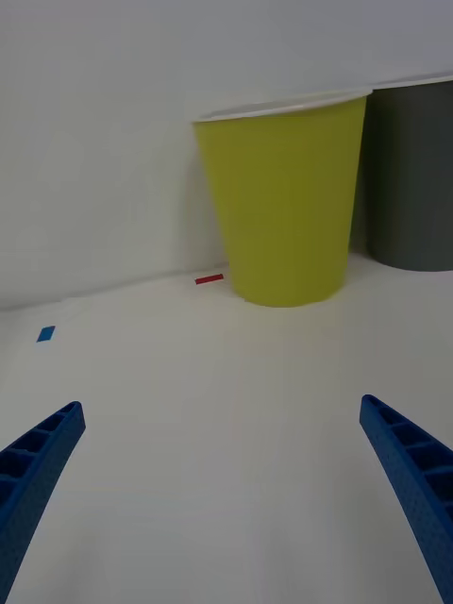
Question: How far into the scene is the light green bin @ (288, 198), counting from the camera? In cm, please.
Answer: 39.5 cm from the camera.

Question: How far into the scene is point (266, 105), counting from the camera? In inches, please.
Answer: Approximately 20.0 in.

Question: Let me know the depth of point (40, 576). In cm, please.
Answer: Close to 23.5 cm.

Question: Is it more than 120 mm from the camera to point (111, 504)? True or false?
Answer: True

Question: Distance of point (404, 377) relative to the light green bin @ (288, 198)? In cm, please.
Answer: I'd say 21.2 cm.

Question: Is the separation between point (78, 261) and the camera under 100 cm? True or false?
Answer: True

